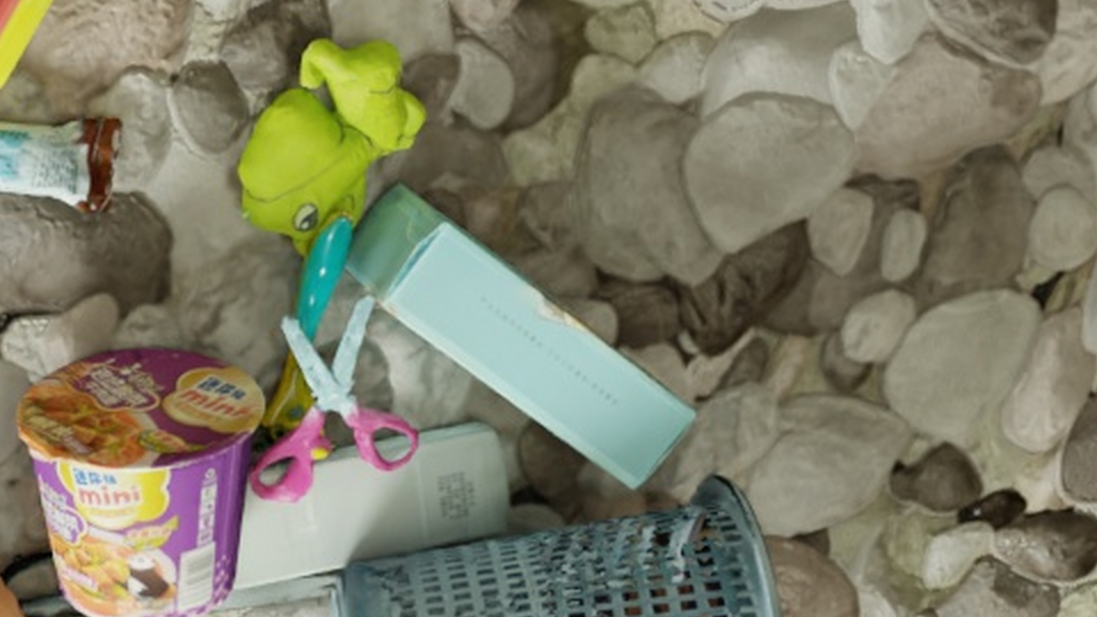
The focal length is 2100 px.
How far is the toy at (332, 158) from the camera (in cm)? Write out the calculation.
Opposite edges: (392, 44), (261, 230)
Physical size ≈ 10.5 cm
Size in pixels = √((392 - 261)² + (230 - 44)²) = 228 px
Depth = focal length · physical size / size in pixels = 2100 · 10.5 / 228 = 96.7 cm
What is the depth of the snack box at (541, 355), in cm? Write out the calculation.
Opposite edges: (360, 222), (665, 456)
Physical size ≈ 18.5 cm
Size in pixels = √((665 - 360)² + (456 - 222)²) = 384 px
Depth = focal length · physical size / size in pixels = 2100 · 18.5 / 384 = 101.2 cm
